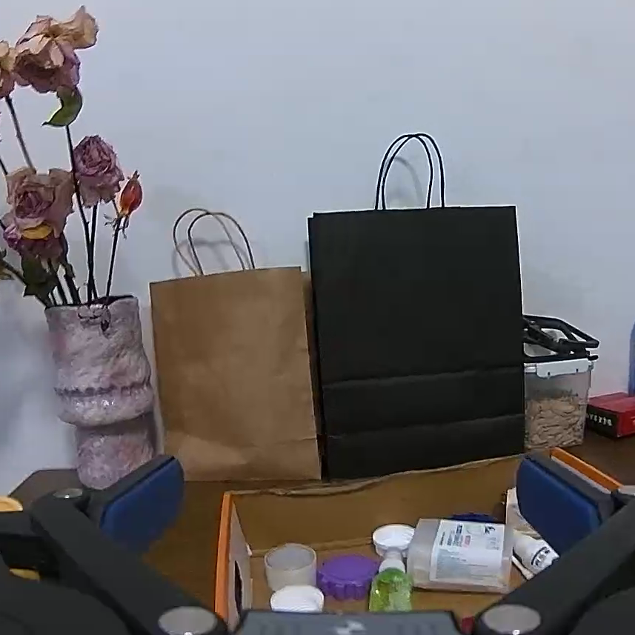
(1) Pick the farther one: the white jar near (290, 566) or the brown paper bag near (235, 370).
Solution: brown paper bag
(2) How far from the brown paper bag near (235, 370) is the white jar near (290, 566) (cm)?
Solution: 30.8
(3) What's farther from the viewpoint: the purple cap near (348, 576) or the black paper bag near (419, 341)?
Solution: black paper bag
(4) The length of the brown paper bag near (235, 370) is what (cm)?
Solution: 35.2
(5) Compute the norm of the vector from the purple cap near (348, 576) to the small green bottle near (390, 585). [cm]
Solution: 4.9
